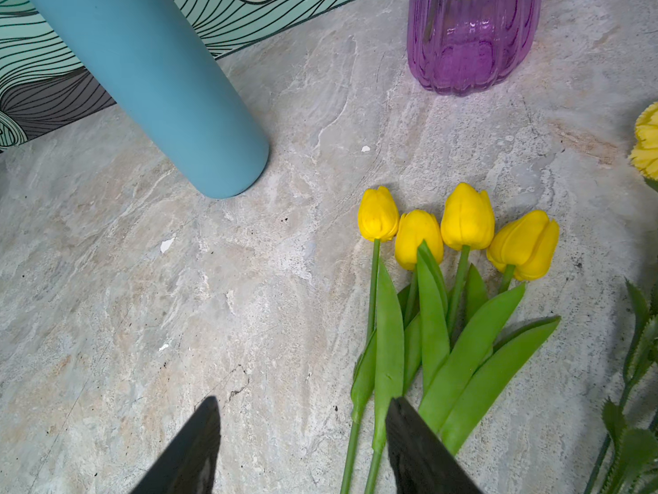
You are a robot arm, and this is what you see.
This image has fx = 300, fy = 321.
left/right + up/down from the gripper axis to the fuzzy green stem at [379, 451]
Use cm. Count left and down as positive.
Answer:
(-5.1, 11.3)
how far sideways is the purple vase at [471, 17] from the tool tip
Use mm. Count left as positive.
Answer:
-135
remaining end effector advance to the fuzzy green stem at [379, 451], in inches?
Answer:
2.2
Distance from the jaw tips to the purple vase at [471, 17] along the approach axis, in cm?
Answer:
22.9
